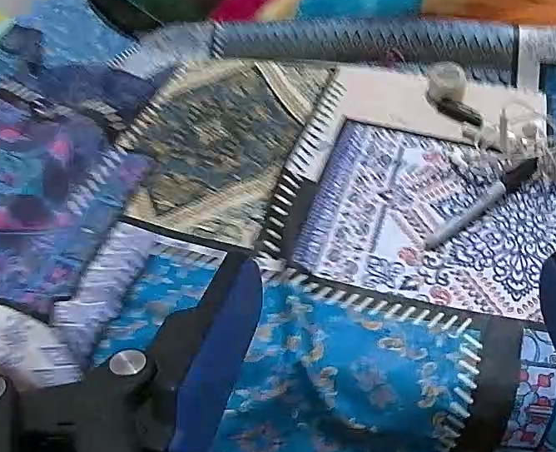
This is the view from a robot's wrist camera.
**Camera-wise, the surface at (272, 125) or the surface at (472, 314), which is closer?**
The surface at (472, 314).

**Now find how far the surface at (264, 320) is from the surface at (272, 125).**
19.8 cm.

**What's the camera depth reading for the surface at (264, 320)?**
34.0 cm.

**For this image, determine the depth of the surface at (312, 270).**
36.2 cm.

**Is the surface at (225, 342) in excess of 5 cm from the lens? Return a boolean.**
True

